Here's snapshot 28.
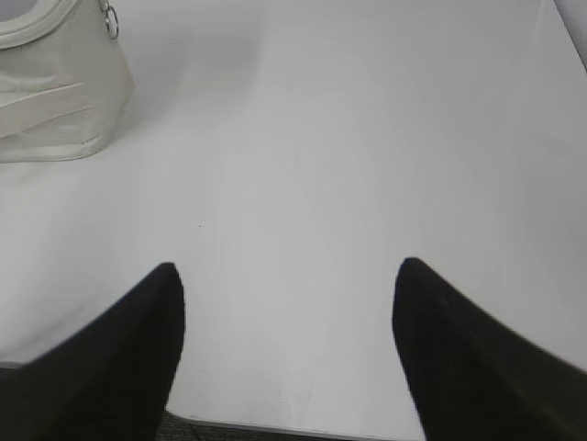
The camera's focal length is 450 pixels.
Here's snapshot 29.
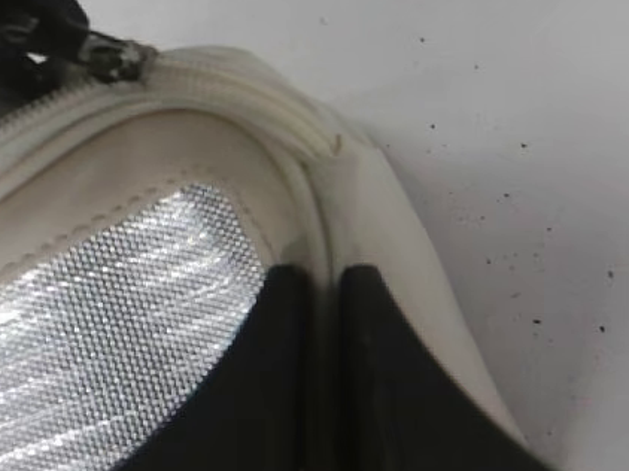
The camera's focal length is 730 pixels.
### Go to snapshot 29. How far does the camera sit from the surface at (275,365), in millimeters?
About 89mm.

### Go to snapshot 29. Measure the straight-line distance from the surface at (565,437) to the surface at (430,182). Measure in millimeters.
About 104mm.

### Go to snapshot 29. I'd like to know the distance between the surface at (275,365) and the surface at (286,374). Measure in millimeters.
About 2mm.

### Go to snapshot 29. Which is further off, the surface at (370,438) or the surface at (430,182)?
The surface at (430,182).

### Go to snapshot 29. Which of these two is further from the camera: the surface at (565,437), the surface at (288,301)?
The surface at (565,437).

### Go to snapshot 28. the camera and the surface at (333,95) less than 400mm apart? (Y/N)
N.

